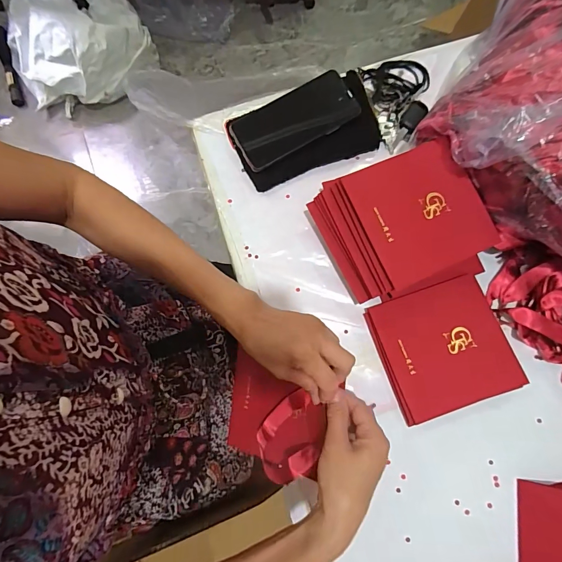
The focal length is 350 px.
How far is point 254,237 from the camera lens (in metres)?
0.471

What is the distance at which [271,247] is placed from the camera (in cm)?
47.0

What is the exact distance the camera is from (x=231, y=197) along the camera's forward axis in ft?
1.587

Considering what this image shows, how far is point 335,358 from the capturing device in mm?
342

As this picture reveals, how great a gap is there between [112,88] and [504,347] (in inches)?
60.88

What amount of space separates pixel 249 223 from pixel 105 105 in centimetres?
129.7

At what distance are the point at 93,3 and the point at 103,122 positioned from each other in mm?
402

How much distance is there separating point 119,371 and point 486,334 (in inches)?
15.76

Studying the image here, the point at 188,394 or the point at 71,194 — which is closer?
the point at 71,194

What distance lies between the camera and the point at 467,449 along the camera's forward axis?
41.3cm

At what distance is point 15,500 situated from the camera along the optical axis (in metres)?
0.192

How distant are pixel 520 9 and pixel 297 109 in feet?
0.879

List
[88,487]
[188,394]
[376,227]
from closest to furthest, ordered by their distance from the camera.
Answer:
[88,487] < [376,227] < [188,394]

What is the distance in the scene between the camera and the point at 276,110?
1.562ft

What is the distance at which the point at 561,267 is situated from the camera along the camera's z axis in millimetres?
416

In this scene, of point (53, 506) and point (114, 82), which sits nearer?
point (53, 506)

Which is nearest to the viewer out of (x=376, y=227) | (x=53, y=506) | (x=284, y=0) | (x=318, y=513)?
(x=53, y=506)

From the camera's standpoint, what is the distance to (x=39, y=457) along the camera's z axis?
0.206m

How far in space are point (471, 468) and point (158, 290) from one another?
0.443 metres

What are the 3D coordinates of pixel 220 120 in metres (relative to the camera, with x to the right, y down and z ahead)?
(-0.085, -0.227, 0.498)

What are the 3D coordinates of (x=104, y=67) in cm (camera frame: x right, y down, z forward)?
(-65.2, -78.8, 129.7)

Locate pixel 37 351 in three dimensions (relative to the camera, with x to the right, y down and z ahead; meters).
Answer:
(-0.151, 0.044, 0.219)

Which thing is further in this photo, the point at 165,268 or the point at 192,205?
the point at 192,205
